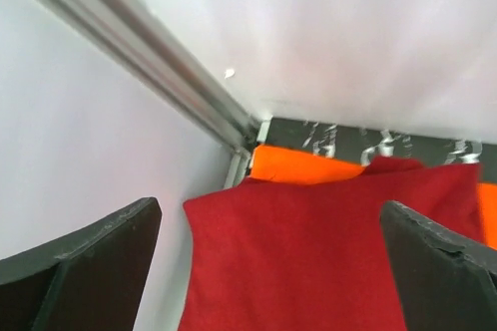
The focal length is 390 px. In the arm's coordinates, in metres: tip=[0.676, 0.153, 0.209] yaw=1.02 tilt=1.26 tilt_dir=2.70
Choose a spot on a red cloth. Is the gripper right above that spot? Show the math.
Red cloth: pixel (291, 316)
Where the gripper would land: (335, 262)
Error right in the image ~ -0.034 m
Error up in the image ~ -0.037 m
Image right, in the arm's axes = (cos(yaw), sin(yaw)) = (cos(1.02), sin(1.02)) = (0.523, 0.852)
Image up, in the arm's axes = (-sin(yaw), cos(yaw)) = (-0.852, 0.523)
Move = error right * image right + error up * image up = -0.034 * (0.523, 0.852) + (-0.037) * (-0.852, 0.523) = (0.014, -0.048) m
Goal = tip + move = (0.676, 0.153) + (0.014, -0.048) = (0.690, 0.105) m
Distance to move = sqrt(0.014**2 + (-0.048)**2) = 0.050 m
Lined up (within 0.02 m)? 0.050 >= 0.02, so no
